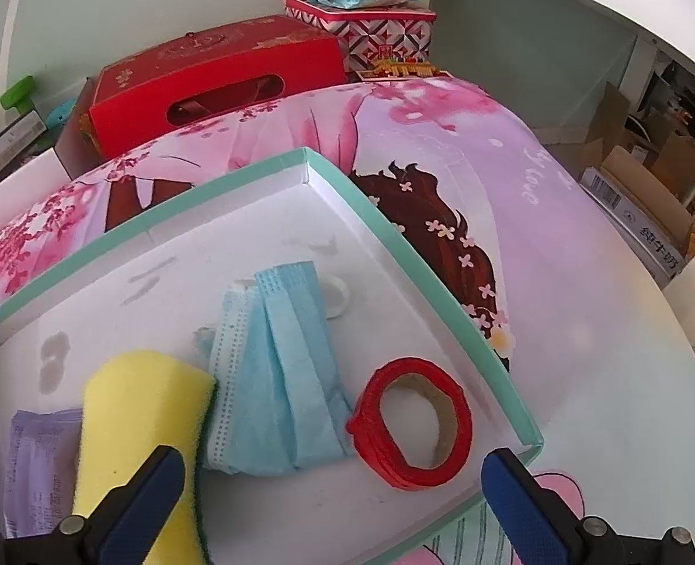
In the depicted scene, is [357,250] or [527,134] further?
[527,134]

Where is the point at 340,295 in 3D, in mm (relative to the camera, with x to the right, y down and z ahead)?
(-4, 7, 201)

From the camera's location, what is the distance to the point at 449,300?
170 mm

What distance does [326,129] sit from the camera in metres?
0.30

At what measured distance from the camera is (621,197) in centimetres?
38.1

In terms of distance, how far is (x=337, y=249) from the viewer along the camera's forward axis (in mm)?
222

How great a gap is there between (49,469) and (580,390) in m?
0.29

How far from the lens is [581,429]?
0.15 metres

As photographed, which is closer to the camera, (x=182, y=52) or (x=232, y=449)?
(x=232, y=449)

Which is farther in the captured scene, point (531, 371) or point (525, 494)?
point (531, 371)

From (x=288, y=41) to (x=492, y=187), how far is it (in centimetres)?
34.2

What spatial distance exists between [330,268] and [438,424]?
108 mm

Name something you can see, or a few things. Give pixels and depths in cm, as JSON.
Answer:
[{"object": "pouch", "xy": [41, 458], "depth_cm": 11.8}, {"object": "tray", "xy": [417, 259], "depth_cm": 18.4}]

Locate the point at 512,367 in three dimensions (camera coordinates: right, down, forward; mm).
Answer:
(89, 42, 175)

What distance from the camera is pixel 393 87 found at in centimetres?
37.0

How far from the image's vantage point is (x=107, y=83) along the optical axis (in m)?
0.36

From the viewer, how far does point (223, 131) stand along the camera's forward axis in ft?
1.03

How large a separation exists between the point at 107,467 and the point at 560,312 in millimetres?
254
